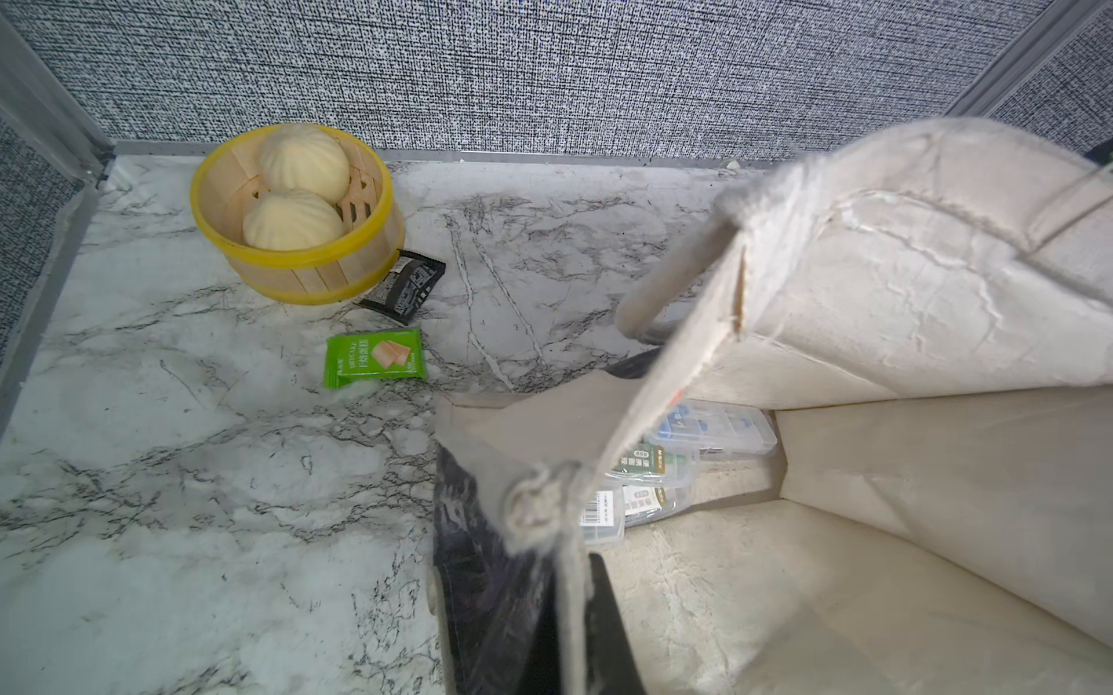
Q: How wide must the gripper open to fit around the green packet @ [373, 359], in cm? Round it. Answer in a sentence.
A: Edge to edge, the green packet @ [373, 359] spans 4 centimeters.
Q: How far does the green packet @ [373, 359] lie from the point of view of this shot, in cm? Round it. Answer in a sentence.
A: Along the camera's viewing axis, the green packet @ [373, 359] is 35 centimeters out.
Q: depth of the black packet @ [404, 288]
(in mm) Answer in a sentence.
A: From the viewpoint of this photo, the black packet @ [404, 288] is 375 millimeters away.
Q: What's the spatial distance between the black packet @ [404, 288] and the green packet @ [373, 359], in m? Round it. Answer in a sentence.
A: The Euclidean distance from the black packet @ [404, 288] to the green packet @ [373, 359] measures 0.07 meters.
